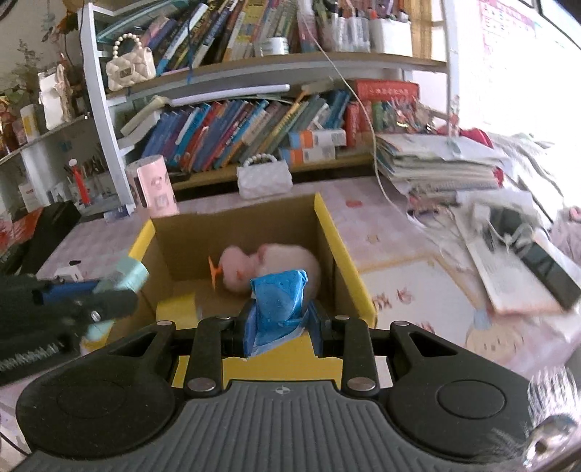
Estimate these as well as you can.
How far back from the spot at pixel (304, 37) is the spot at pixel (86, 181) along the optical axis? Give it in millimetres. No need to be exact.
228
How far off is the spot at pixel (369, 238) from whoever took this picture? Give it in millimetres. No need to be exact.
463
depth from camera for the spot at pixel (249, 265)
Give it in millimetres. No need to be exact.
358
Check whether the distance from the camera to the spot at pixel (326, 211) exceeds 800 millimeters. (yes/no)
No
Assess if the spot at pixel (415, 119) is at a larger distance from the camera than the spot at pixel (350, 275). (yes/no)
Yes
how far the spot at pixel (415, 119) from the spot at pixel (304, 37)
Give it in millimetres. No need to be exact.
387
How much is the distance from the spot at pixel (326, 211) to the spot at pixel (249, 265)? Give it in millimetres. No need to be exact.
125
